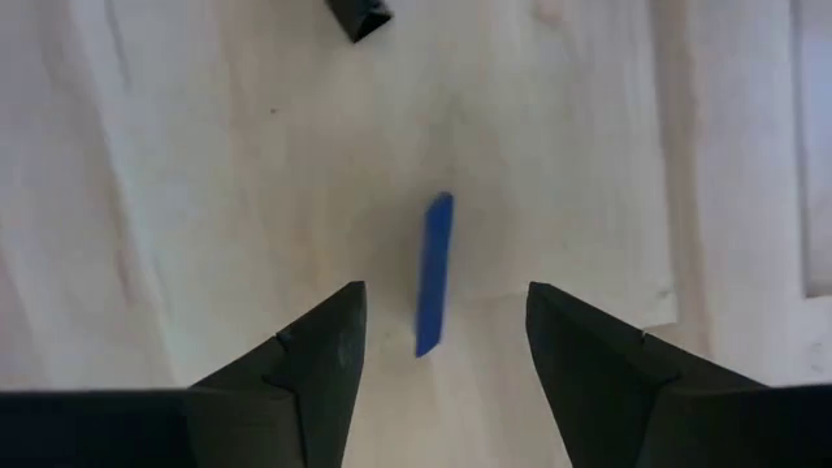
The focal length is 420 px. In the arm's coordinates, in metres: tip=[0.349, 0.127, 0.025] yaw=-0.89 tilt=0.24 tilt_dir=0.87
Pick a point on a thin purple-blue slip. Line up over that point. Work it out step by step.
Thin purple-blue slip: pixel (440, 209)
Spot straight below the gripper: (449, 274)
Offset right in the image ≈ -0.003 m
Offset up in the image ≈ 0.022 m
Image right, in the arm's axes = (cos(yaw), sin(yaw)) = (cos(-0.89), sin(-0.89)) = (0.629, -0.777)
Image up, in the arm's axes = (-sin(yaw), cos(yaw)) = (0.777, 0.629)
Move = offset right × image right + offset up × image up = -0.003 × (0.629, -0.777) + 0.022 × (0.777, 0.629) = (0.015, 0.016) m
Target = tip + move = (0.349, 0.127) + (0.015, 0.016) = (0.364, 0.143) m
Length of the move = √(0.015² + 0.016²) = 0.022 m
Lined up before the move (within 0.02 m)? 0.022 ≥ 0.02, so no
